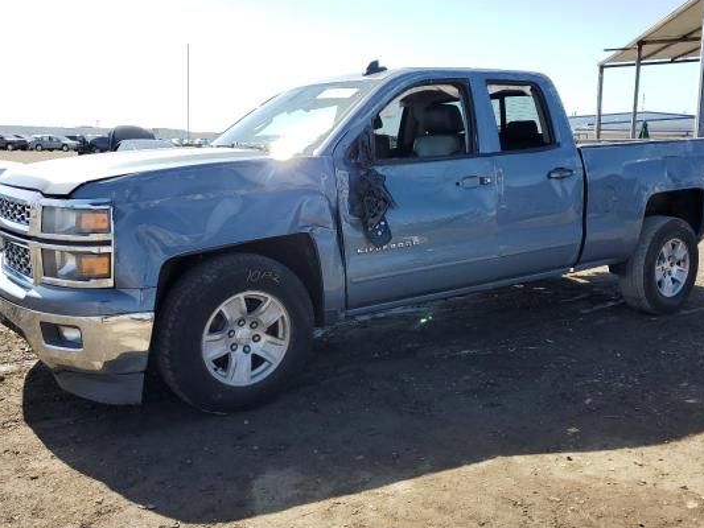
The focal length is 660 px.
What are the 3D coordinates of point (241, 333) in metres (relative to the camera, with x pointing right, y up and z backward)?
(-0.63, -0.39, -3.77)

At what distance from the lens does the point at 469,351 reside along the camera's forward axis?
4923 millimetres

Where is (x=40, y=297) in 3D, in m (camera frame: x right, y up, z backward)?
(-1.60, -0.17, -3.41)

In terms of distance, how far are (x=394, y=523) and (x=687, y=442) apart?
174cm

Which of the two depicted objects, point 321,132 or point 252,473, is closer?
point 252,473

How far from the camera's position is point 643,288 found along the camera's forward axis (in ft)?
18.7

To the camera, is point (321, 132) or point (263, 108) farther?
point (263, 108)

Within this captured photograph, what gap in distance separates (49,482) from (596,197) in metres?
4.25

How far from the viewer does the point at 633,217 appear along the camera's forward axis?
553 centimetres

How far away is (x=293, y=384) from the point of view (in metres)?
4.23

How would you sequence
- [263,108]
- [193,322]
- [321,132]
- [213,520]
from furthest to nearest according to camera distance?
1. [263,108]
2. [321,132]
3. [193,322]
4. [213,520]

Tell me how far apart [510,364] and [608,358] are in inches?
29.5

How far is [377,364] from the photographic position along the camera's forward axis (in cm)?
465

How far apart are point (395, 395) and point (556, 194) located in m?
2.03

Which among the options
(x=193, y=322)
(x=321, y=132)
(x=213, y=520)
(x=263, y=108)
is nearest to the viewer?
(x=213, y=520)

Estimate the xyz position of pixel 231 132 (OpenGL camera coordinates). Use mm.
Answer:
(-911, 997, -5001)

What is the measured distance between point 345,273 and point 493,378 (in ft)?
4.08

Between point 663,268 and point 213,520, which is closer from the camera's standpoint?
point 213,520

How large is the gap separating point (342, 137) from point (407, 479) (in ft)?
6.62

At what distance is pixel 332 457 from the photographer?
3.33m

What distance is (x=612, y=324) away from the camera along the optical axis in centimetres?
566

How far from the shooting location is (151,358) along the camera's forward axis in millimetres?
3870

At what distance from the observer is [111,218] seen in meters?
3.29
